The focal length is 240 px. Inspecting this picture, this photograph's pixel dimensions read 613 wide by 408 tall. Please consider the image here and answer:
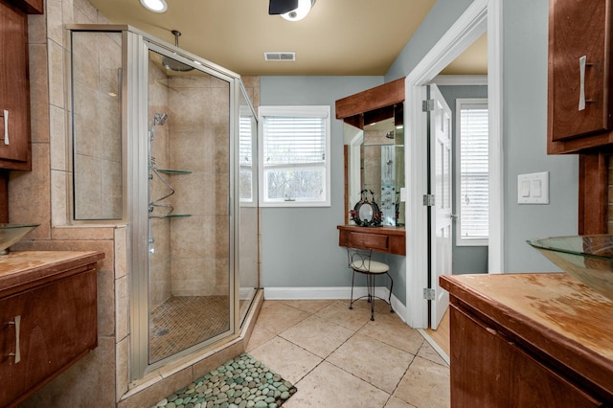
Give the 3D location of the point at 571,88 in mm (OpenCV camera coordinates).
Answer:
(753, -328, 673)

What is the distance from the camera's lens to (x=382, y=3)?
5.50 ft

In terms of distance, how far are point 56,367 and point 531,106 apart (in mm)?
2212

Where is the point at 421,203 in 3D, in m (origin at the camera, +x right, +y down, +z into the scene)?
(0.98, 0.00, 2.01)

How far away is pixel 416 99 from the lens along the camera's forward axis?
2.01 meters

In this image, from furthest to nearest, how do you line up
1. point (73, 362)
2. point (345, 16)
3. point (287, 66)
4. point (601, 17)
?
point (287, 66) → point (345, 16) → point (73, 362) → point (601, 17)

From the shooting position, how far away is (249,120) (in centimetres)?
231

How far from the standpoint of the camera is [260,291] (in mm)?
2637

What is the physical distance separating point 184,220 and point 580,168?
2.50m

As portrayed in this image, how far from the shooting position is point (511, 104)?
3.49 feet

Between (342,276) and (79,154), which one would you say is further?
(342,276)

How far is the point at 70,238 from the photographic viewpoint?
1.18m

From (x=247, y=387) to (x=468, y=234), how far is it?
108 inches

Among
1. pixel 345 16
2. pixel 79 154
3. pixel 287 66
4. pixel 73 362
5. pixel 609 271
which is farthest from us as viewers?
pixel 287 66

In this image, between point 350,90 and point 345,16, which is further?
point 350,90

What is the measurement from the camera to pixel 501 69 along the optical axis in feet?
3.63

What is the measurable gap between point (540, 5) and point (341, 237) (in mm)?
2031

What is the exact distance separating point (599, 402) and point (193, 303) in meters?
2.36

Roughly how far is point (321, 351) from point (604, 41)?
6.61 ft

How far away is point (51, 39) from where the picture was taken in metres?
1.18

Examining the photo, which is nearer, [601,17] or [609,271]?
[609,271]

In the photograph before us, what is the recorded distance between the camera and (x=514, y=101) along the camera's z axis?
3.44ft

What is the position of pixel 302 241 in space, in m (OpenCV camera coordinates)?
(-0.05, 0.43, 2.70)
